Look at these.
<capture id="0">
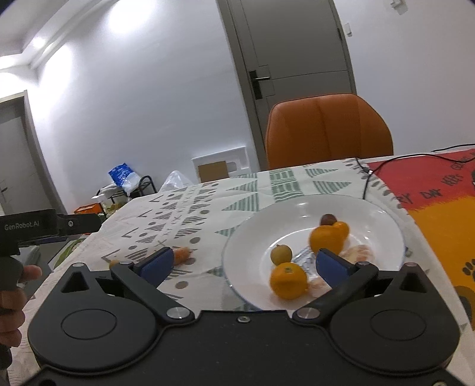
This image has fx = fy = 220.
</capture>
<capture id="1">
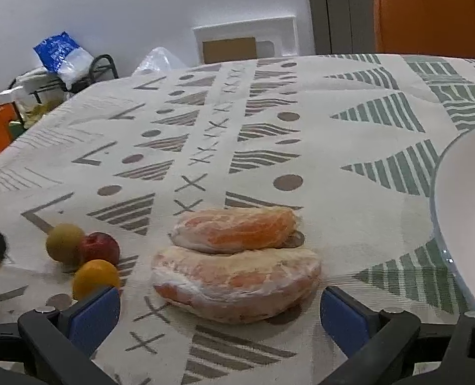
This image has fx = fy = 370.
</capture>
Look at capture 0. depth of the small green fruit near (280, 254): 24 centimetres
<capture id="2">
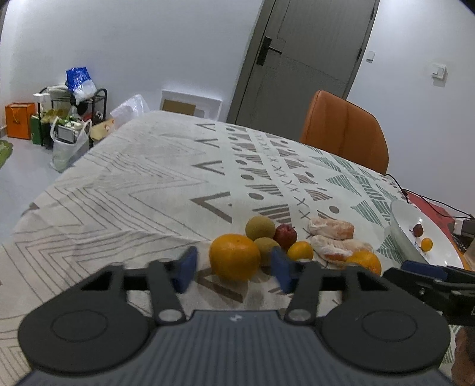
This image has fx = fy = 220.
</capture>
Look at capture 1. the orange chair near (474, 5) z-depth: 54 centimetres
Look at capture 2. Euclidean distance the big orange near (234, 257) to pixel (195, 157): 19 centimetres
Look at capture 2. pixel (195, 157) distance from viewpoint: 30 centimetres
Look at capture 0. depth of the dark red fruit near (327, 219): 27 centimetres
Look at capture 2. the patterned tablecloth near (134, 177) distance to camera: 22 centimetres
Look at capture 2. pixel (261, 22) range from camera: 118 centimetres
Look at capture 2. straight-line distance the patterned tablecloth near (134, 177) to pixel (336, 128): 75 centimetres
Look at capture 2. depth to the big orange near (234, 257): 15 centimetres
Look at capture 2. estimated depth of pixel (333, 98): 71 centimetres
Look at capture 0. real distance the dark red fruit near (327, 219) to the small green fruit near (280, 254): 8 centimetres
